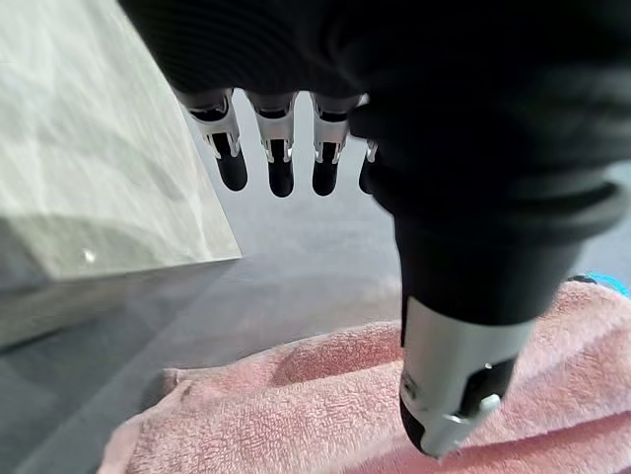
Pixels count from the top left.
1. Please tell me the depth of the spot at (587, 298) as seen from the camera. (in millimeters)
200 mm
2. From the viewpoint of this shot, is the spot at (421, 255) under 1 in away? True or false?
False
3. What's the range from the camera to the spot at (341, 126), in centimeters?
12.9 cm
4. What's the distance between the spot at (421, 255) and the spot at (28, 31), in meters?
0.146 m
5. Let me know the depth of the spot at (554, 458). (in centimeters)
17.7 cm
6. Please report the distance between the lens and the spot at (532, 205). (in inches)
2.1 in
